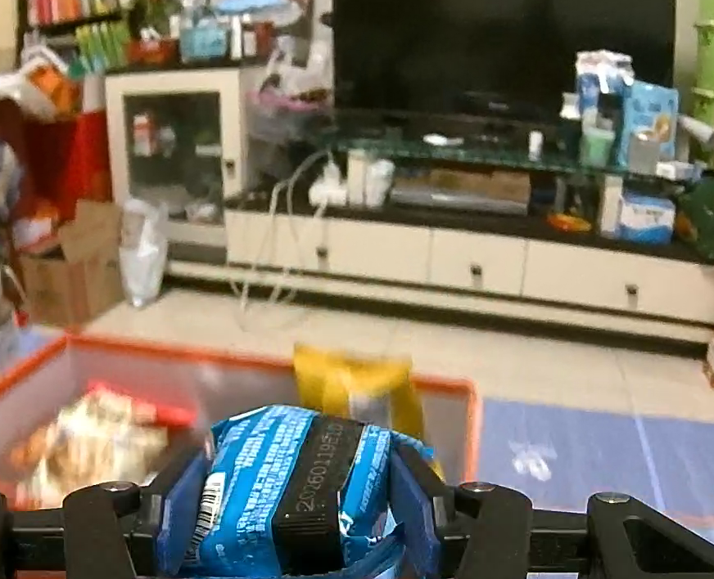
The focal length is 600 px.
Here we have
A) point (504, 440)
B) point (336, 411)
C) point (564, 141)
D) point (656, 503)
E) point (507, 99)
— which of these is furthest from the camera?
point (507, 99)

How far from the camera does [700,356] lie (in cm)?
146.4

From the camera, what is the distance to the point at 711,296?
4.479 feet

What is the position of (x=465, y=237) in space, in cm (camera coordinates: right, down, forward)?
(27.1, -13.0, 151.1)

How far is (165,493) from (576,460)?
413mm

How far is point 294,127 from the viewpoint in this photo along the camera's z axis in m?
1.700

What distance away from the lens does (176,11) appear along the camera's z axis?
182.9cm

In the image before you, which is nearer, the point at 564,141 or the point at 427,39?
the point at 564,141

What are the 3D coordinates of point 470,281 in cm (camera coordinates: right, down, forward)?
(28.9, -2.1, 154.4)

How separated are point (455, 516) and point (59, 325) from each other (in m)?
1.660

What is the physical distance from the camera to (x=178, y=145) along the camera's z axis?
1.838m

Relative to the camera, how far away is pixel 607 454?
455 mm

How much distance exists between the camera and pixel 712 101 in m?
1.538

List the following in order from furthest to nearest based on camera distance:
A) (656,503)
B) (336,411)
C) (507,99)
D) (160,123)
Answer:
(160,123) > (507,99) > (656,503) > (336,411)

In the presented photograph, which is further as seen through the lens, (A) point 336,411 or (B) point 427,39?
(B) point 427,39

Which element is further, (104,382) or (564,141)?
(564,141)

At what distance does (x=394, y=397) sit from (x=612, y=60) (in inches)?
60.28

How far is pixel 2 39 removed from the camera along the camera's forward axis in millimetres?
1990

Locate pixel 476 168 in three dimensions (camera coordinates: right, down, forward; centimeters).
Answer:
(32.9, -32.9, 162.7)

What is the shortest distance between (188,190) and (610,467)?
1.668 metres

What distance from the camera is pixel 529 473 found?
434mm

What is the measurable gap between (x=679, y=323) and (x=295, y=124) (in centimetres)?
117.7

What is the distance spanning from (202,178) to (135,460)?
1.633 m
